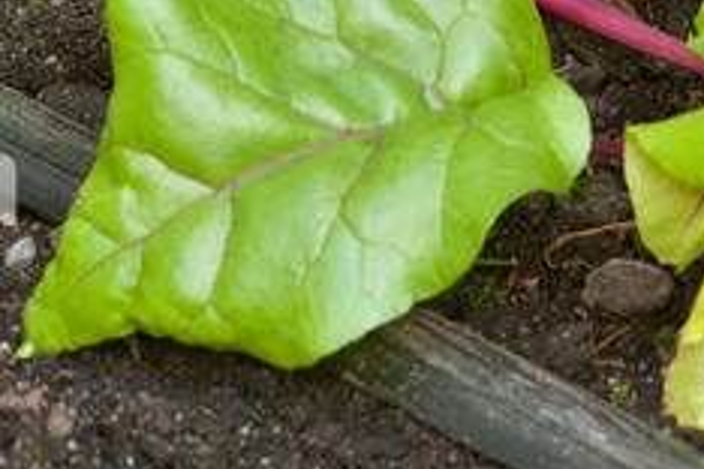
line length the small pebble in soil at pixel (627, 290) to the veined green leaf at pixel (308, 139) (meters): 0.109
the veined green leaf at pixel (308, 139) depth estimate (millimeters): 942
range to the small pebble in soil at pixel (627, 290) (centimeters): 96.8
